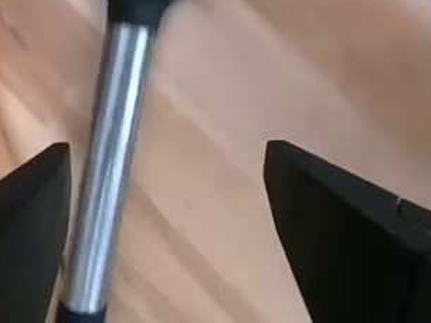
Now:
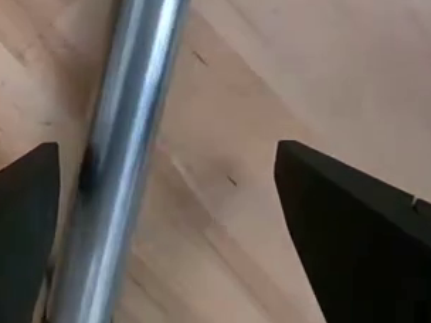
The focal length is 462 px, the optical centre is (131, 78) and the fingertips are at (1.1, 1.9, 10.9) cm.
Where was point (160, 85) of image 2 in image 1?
[131, 133]
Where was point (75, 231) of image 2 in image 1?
[80, 240]
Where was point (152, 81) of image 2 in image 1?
[126, 130]
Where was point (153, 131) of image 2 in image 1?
[128, 167]
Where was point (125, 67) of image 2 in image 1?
[107, 123]
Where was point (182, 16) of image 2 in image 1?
[143, 88]
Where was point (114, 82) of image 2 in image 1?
[101, 134]
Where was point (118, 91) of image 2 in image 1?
[103, 139]
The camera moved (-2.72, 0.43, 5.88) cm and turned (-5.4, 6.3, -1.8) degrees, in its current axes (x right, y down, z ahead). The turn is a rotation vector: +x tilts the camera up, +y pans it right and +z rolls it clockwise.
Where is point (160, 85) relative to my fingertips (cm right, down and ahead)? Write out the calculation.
Same point in image 1: (131, 133)
Lens distortion: small
Without the rotation = (131, 133) rotated by (5.4, -6.3, 1.8) degrees = (79, 89)
Shift in x = 79 - 160 = -81 px
Pixels from centre = 79 - 131 = -52 px
Depth = (focal length * move right - pixels from centre * move ahead) / shift = (462 * (-2.72) - (-52) * 5.88) / (-81) = (-1256.64 - (-305.76)) / (-81) = -950.88 / (-81) = 11.7 cm
Right of the camera = (x - centre x) * depth / focal length = (160 - 131) * 11.7 / 462 = 0.7 cm
Down from the camera = (y - centre y) * depth / focal length = (85 - 78) * 11.7 / 462 = 0.2 cm
Offset = (right, down, depth) - fingertips = (0.7, 0.2, 11.7) - (1.1, 1.9, 10.9) = (-0.4, -1.7, 0.8) cm
Would closing now pinch that exact spot? maybe
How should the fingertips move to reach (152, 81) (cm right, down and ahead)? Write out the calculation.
Same point in image 1: (126, 130)
Lens distortion: small
Without the rotation = (126, 130) rotated by (5.4, -6.3, 1.8) degrees = (74, 85)
Shift in x = 74 - 152 = -78 px
Pixels from centre = 74 - 131 = -57 px
Depth = (focal length * move right - pixels from centre * move ahead) / shift = (462 * (-2.72) - (-57) * 5.88) / (-78) = (-1256.64 - (-335.16)) / (-78) = -921.48 / (-78) = 11.8 cm
Right of the camera = (x - centre x) * depth / focal length = (152 - 131) * 11.8 / 462 = 0.5 cm
Down from the camera = (y - centre y) * depth / focal length = (81 - 78) * 11.8 / 462 = 0.1 cm
Offset = (right, down, depth) - fingertips = (0.5, 0.1, 11.8) - (1.1, 1.9, 10.9) = (-0.6, -1.8, 0.9) cm
Would closing now pinch that exact spot? no
